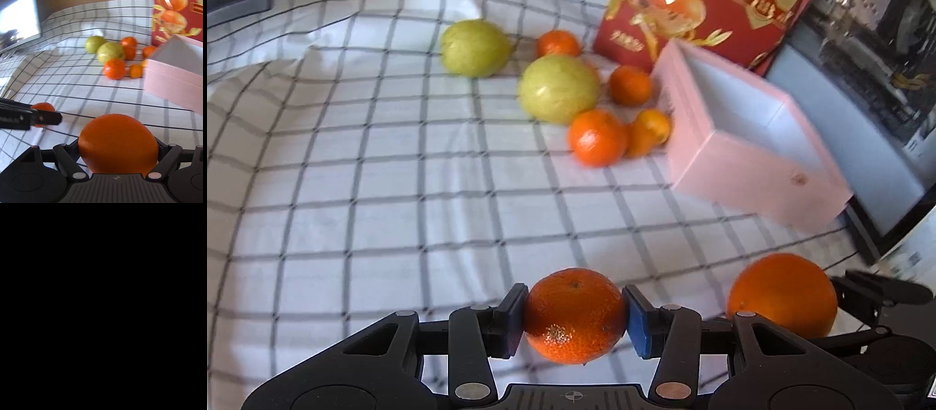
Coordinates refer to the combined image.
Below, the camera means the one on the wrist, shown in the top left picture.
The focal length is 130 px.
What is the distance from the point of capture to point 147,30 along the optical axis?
1.219 feet

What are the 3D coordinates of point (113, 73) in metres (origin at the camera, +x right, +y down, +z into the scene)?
(0.024, -0.055, 0.246)

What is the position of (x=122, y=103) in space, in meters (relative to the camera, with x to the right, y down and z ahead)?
(0.035, 0.004, 0.215)

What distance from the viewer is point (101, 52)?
0.279 metres

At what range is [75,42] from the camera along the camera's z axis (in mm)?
410

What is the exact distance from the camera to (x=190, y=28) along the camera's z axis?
0.234 m

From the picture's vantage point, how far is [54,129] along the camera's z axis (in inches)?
7.86

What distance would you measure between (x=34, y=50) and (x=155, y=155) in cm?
62.1

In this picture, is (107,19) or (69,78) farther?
(107,19)

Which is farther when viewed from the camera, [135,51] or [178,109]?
[135,51]

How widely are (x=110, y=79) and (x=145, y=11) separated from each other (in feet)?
0.975

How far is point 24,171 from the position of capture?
53 mm

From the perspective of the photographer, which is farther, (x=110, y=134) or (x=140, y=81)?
(x=140, y=81)

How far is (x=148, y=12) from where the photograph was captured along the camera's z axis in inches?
13.27

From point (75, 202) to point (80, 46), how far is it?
1.450ft

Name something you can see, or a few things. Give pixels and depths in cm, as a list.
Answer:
- pink box (193, 91): 15.7 cm
- green fruits (110, 52): 26.5 cm
- red carton (198, 13): 19.3 cm
- big orange (118, 143): 9.1 cm

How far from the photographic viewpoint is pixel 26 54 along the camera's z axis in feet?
1.293

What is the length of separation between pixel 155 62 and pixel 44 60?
1.241 ft
